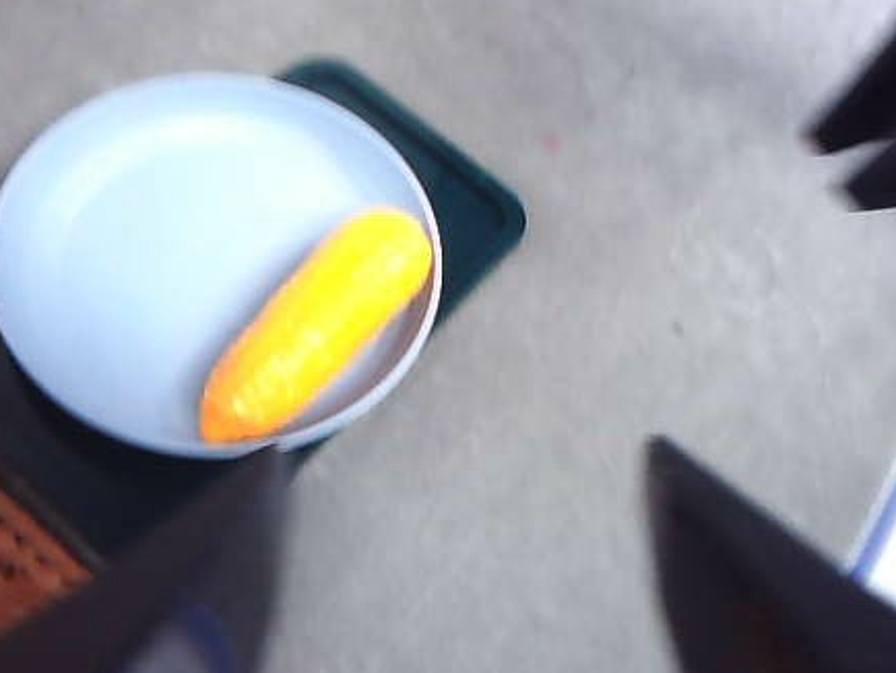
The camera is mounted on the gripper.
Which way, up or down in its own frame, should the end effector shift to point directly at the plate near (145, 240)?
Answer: down
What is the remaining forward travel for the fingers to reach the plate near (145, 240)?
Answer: 0.323 m
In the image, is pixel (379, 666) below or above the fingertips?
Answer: below
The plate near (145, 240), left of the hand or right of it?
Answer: left
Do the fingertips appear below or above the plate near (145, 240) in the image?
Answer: below
